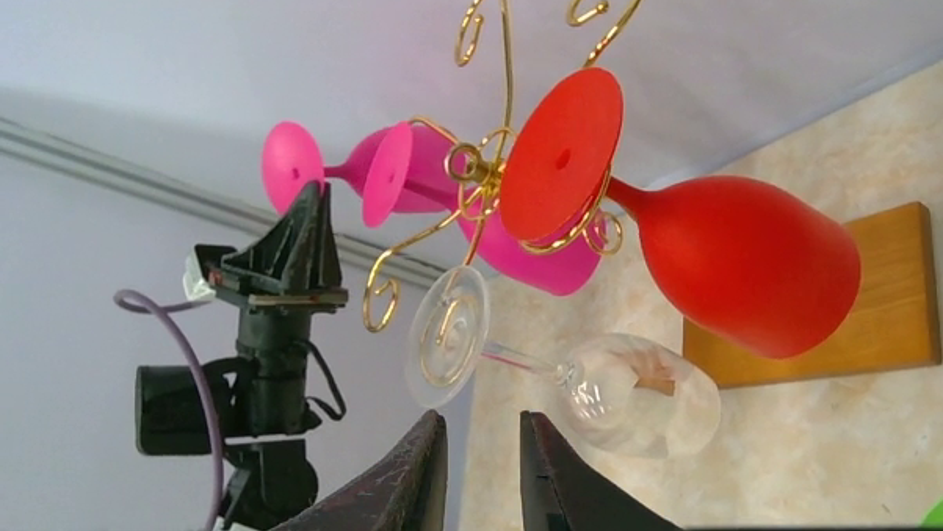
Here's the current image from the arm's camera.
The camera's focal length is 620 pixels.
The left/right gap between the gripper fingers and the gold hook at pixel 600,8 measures 3 in right.
